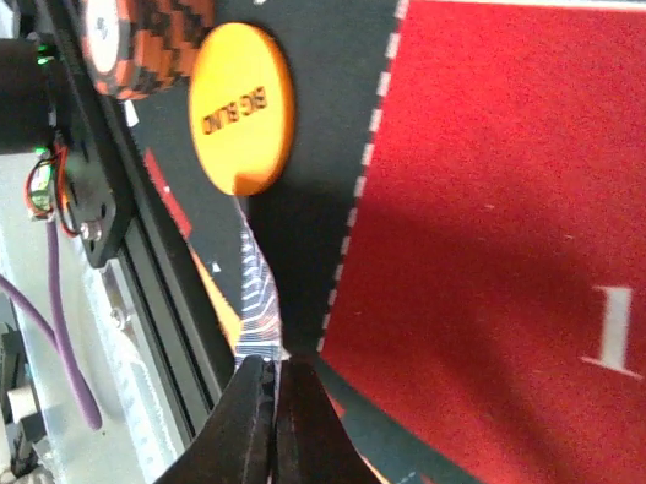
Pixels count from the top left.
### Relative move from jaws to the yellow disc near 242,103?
11 millimetres to the left, 38 millimetres up, 63 millimetres forward

